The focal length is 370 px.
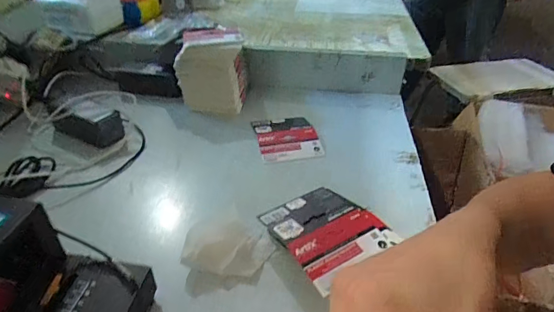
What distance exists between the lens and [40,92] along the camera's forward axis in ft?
2.276

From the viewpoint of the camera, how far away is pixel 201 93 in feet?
2.302

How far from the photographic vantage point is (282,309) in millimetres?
379

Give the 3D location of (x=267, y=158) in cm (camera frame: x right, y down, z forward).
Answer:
(-1.6, 0.4, 58.2)

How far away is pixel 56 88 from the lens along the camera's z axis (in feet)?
2.382

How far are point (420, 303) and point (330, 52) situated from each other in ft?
2.225

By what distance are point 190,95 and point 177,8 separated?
42.1 centimetres

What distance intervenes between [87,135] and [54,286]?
0.321 meters

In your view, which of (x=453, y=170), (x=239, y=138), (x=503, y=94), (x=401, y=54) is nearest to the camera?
(x=239, y=138)

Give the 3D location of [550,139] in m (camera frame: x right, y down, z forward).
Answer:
(0.795, -0.047, 1.087)

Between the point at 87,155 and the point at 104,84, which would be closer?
the point at 87,155

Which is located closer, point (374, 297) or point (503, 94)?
point (374, 297)

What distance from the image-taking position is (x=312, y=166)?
1.889ft

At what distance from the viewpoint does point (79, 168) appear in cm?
56.6

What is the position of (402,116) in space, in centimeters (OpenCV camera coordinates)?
(23.6, -7.4, 70.1)

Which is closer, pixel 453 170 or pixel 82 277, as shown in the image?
pixel 82 277

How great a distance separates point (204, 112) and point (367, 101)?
0.324m

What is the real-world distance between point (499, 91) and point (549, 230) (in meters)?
0.998

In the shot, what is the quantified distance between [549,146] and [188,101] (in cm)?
102.8

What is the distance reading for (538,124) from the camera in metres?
1.085

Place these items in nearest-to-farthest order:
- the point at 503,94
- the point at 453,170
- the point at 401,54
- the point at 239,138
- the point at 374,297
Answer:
the point at 374,297
the point at 239,138
the point at 401,54
the point at 453,170
the point at 503,94

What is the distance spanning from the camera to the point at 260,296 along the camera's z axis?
15.43 inches

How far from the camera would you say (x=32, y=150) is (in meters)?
0.607
